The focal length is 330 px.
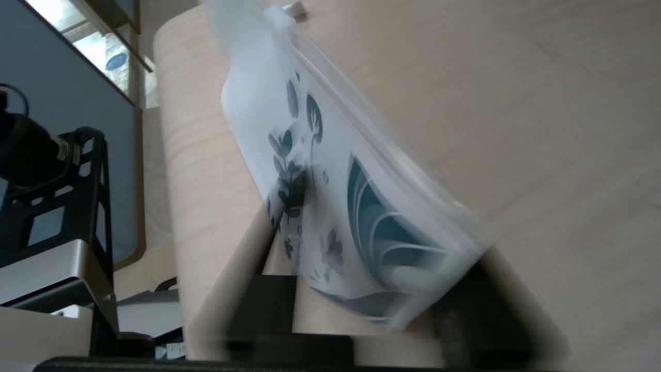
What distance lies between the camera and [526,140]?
16.4 cm

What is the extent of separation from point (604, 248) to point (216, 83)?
258mm

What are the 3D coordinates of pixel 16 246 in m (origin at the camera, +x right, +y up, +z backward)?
(-0.431, -0.084, -0.445)

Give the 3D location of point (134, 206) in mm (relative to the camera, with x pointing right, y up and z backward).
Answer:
(-787, -89, -1301)

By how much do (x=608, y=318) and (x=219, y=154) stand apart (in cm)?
21.1

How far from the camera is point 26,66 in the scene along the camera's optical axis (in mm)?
1076

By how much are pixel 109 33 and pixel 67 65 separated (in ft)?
3.02

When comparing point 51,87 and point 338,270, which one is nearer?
point 338,270

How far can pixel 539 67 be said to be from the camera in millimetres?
184

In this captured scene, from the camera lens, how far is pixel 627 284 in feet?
0.40

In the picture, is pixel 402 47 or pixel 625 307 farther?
pixel 402 47

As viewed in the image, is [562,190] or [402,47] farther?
[402,47]

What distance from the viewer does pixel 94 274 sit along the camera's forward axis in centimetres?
41.5

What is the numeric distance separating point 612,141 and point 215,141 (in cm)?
22.2

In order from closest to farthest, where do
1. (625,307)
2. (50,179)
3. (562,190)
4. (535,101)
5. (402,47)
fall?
(625,307) < (562,190) < (535,101) < (402,47) < (50,179)

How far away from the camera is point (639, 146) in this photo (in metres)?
0.15

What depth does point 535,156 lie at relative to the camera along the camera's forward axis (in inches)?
6.22

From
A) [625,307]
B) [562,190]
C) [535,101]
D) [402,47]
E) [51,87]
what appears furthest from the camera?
[51,87]

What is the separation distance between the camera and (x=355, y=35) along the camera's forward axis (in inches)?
9.67

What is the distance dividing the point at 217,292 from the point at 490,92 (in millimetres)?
182

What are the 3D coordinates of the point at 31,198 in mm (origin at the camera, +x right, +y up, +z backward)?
(-446, -21, -484)

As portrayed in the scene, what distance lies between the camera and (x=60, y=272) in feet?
1.31

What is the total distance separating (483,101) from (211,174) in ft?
0.55
